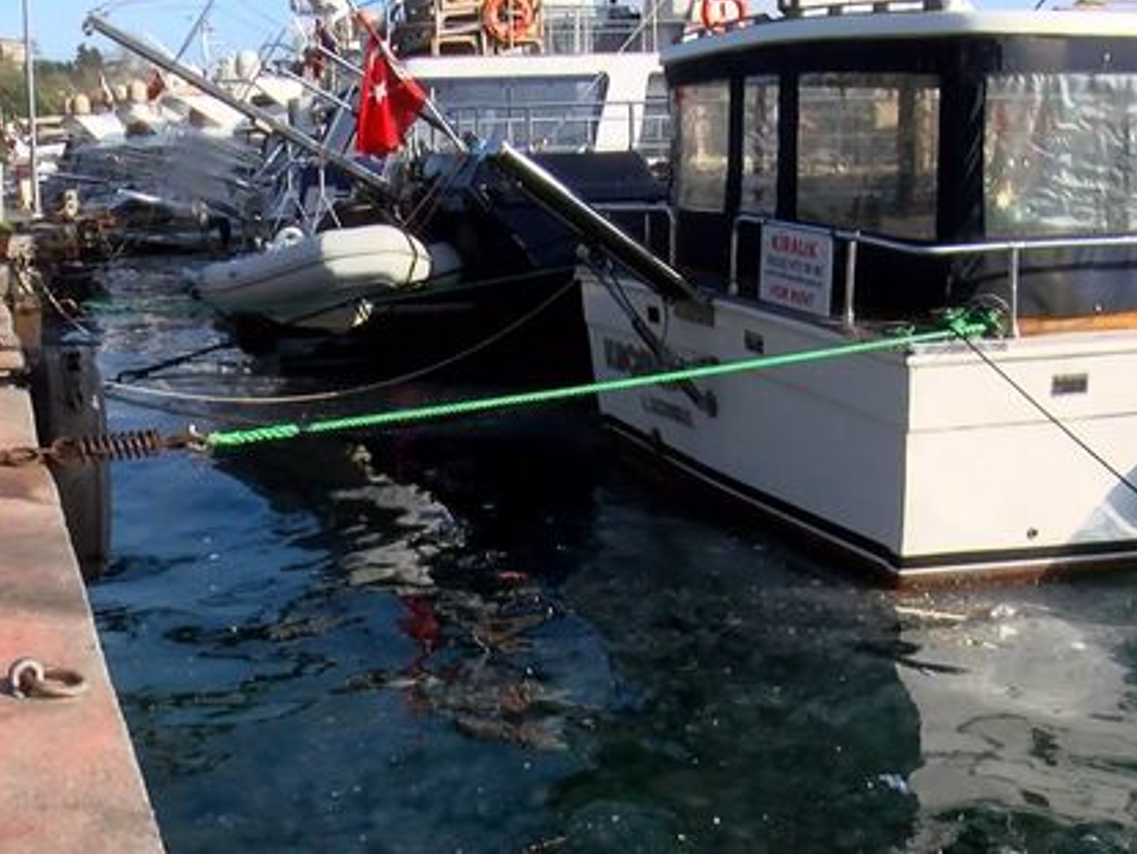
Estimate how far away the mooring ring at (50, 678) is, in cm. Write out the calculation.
Opposite edges: (4, 679), (87, 681)
True size ~ 24.2 cm
Size in pixels = sqrt((87 - 4)**2 + (681 - 679)**2) = 83 px
Focal length ~ 1530 px
Distance from the camera = focal length * true size / size in pixels = 1530 * 24.2 / 83 = 446.1 cm
